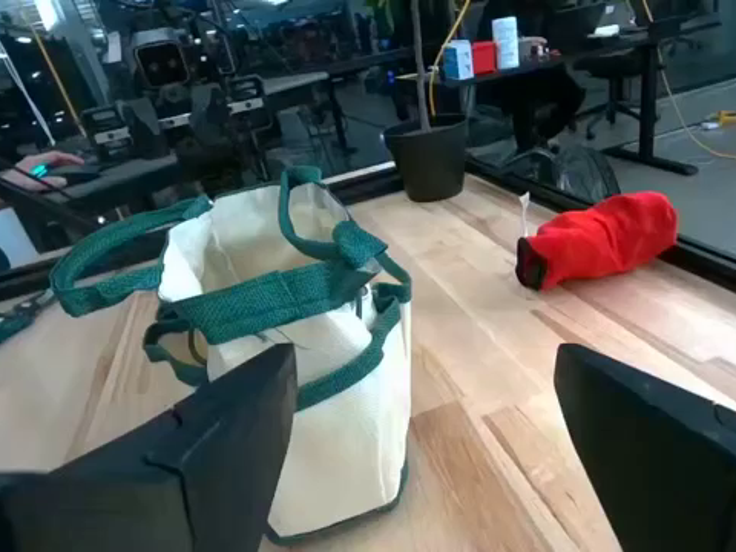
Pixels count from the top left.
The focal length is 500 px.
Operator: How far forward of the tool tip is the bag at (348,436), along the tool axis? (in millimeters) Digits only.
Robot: 82
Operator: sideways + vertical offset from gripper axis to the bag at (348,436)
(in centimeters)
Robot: left 2.8; down 8.6
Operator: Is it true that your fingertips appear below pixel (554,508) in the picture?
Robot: no
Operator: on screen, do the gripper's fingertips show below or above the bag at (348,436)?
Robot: above
